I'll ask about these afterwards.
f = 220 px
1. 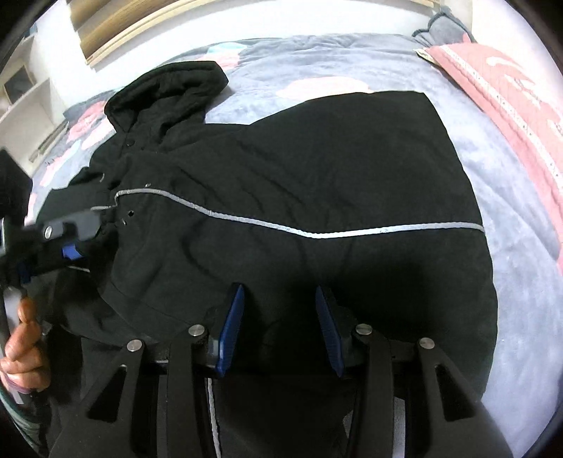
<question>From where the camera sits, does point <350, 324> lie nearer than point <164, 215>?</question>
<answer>yes</answer>
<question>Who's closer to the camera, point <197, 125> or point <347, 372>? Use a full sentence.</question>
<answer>Measured from the camera, the closer of point <197, 125> and point <347, 372> is point <347, 372>.</answer>
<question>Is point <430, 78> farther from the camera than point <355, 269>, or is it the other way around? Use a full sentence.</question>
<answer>Seen from the camera, of point <430, 78> and point <355, 269> the further one is point <430, 78>.</answer>
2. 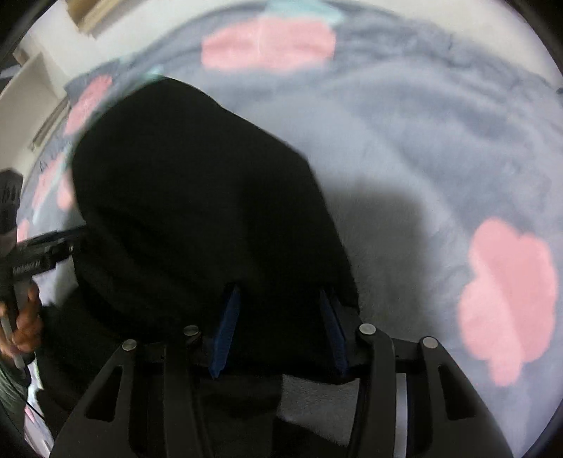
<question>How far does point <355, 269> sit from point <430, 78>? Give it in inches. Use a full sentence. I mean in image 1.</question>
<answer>The distance from point <430, 78> to point <355, 269> is 20.2 inches.</answer>
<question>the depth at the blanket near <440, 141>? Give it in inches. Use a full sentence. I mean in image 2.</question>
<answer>The depth of the blanket near <440, 141> is 5.2 inches.</answer>
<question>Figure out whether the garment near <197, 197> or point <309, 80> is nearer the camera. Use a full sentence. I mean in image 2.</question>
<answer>For point <309, 80> versus the garment near <197, 197>, closer to the camera is the garment near <197, 197>.</answer>
